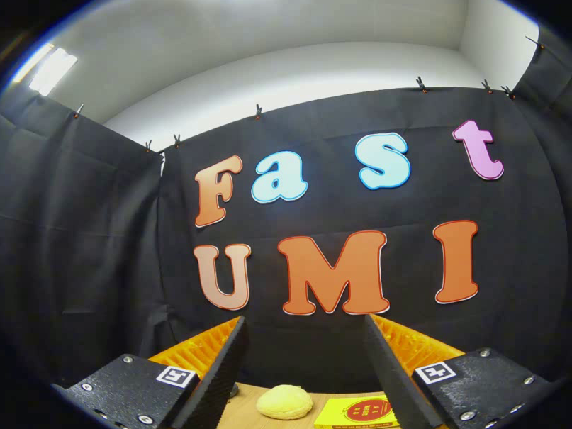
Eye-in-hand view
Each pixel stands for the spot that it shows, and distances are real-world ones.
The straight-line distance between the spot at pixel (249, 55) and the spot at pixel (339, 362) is 2.700 m.
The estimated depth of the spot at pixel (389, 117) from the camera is 0.768 m.
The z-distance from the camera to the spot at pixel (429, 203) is 0.641 m.
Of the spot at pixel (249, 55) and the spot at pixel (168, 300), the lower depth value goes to the spot at pixel (168, 300).
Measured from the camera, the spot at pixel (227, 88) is 1.583 m away.
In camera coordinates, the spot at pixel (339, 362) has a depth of 0.622 m.
